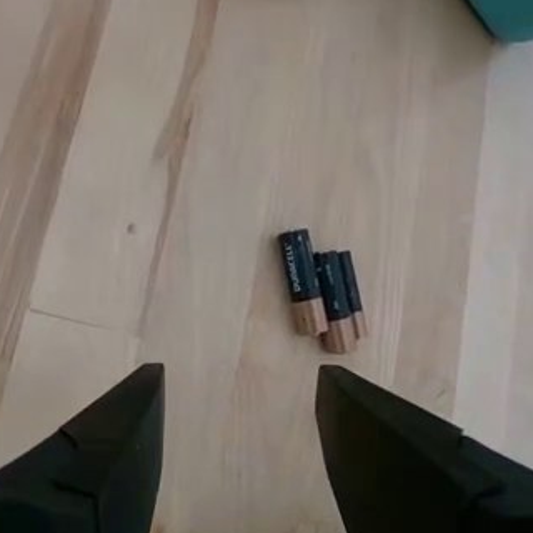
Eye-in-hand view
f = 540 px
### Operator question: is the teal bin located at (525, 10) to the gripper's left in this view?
no

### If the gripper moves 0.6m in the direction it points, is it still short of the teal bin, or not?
no

